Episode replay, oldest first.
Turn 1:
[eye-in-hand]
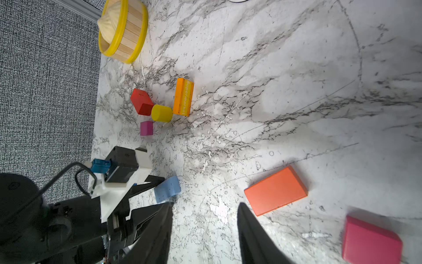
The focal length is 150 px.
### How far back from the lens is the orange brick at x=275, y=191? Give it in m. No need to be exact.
The orange brick at x=275, y=191 sits about 0.16 metres away.

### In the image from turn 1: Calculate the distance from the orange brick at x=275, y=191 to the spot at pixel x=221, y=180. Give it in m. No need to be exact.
Close to 0.08 metres.

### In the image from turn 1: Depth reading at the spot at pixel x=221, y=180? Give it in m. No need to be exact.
Estimated at 0.22 metres.

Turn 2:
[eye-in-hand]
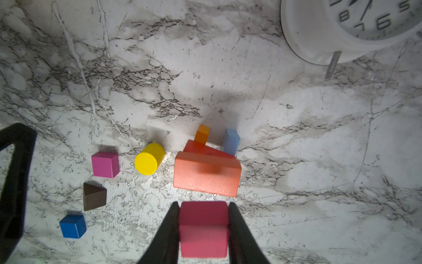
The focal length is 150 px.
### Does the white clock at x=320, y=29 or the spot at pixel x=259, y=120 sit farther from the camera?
The spot at pixel x=259, y=120.

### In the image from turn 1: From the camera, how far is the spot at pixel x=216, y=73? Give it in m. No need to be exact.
Around 0.24 metres.

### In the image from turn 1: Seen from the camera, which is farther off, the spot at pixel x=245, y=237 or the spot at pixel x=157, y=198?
The spot at pixel x=157, y=198 is the more distant one.

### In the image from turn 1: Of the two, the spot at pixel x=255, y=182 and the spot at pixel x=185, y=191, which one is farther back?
It's the spot at pixel x=185, y=191.

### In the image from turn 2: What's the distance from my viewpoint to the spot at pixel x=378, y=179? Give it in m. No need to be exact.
Approximately 0.20 metres.

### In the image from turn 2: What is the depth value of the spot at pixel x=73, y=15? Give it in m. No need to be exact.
Looks like 0.18 metres.

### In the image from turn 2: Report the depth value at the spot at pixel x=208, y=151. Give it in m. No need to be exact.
Approximately 0.16 metres.

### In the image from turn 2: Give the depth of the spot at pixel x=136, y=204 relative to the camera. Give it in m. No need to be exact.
I'd say 0.24 metres.

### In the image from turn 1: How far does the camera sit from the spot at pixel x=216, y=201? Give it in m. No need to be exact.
Depth: 0.22 metres.

